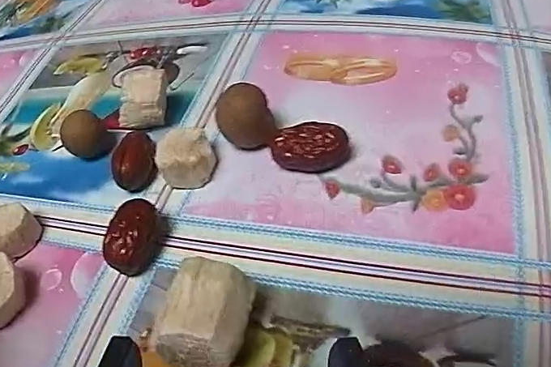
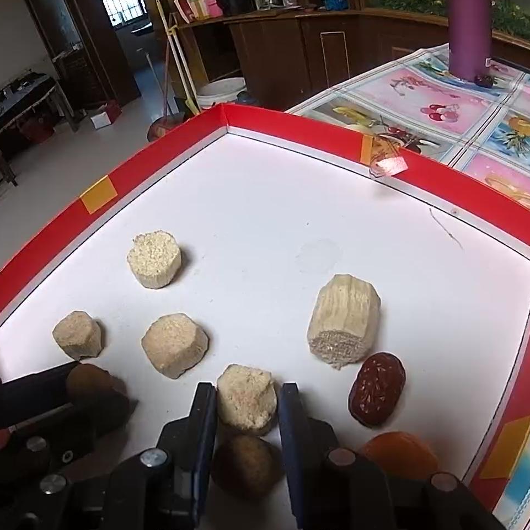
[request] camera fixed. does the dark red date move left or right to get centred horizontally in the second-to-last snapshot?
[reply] Right.
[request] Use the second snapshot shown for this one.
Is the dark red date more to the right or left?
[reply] Right.
